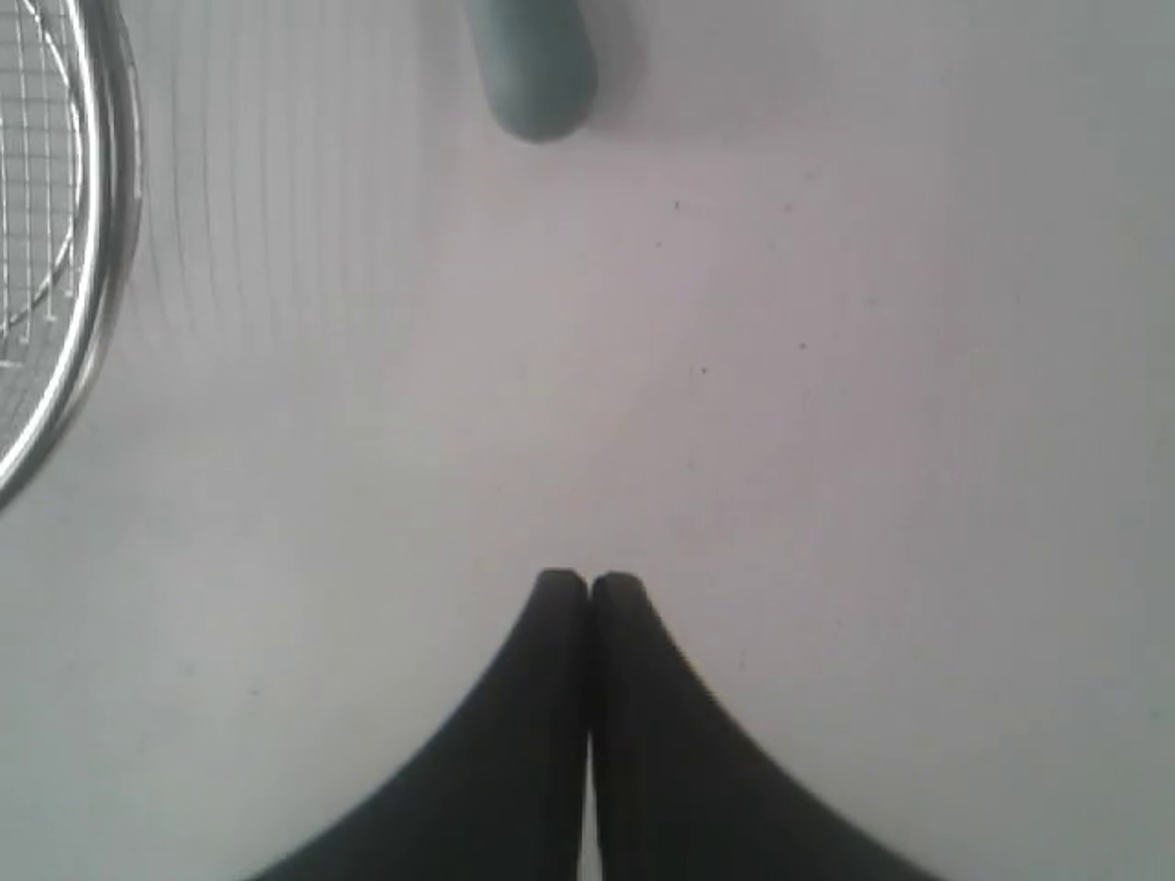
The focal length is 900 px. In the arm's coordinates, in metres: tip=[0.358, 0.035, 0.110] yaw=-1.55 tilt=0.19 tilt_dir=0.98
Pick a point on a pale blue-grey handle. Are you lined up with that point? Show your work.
Pale blue-grey handle: pixel (537, 55)
Going straight down, the gripper lands at: (652, 442)
Gap right in the picture ≈ -0.027 m
Gap up in the picture ≈ 0.086 m
Picture right, in the arm's axes = (cos(yaw), sin(yaw)) = (cos(-1.55), sin(-1.55)) = (0.021, -1.000)
Picture up, in the arm's axes = (-sin(yaw), cos(yaw)) = (1.000, 0.021)
Move = gap right × picture right + gap up × picture up = -0.027 × (0.021, -1.000) + 0.086 × (1.000, 0.021) = (0.085, 0.029) m
Goal = tip + move = (0.358, 0.035) + (0.085, 0.029) = (0.443, 0.064) m
Distance to move = √(0.085² + 0.029²) = 0.090 m
Lined up (within 0.02 m)? 0.090 ≥ 0.02, so no
